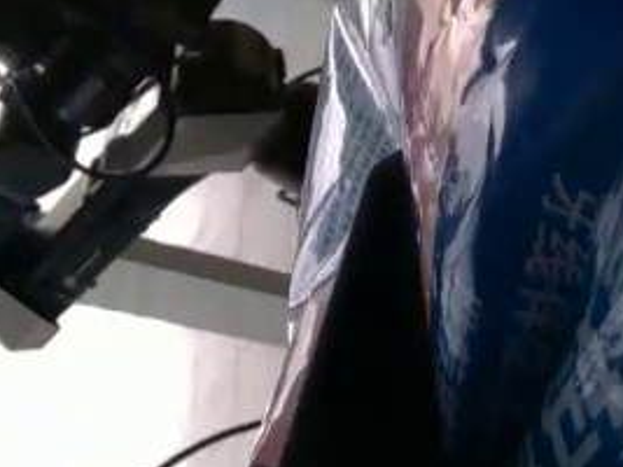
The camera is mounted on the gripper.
Q1. Which is closer to where the photo was taken from, pixel (17, 274) or pixel (50, 66)?
A1. pixel (50, 66)

Q2. Next, the distance between pixel (260, 145) and pixel (271, 115).
A2. 1.0 inches

Q3. Which is closer to where the photo was taken from, pixel (260, 145) or pixel (372, 150)?
A3. pixel (372, 150)

Q4. From where this photo was taken, how far away is pixel (162, 40)?
A4. 22.5 inches

Q5. Determine whether pixel (159, 29) is located at a distance greater than 50 inches from the camera. (Y/N)
A5. N

